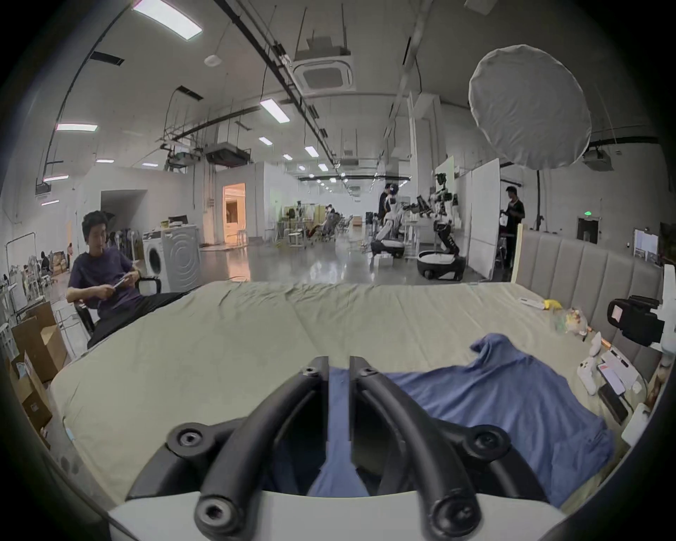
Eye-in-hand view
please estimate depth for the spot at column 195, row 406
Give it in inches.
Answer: approximately 11.3 in
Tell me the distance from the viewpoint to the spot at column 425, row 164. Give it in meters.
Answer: approximately 5.081 m
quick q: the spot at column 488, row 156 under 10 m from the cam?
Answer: yes
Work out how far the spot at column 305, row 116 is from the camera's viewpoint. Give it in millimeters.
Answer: approximately 4198 mm
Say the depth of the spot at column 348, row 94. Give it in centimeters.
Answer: approximately 470.9 cm
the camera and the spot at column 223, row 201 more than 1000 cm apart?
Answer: no
